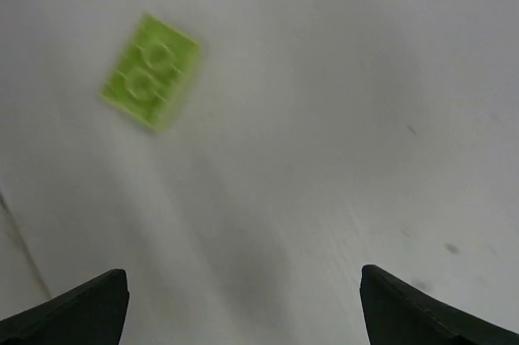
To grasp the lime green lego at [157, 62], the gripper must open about 1.4 inches.
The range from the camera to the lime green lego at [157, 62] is 8.2 inches.
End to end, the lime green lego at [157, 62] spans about 2.0 inches.
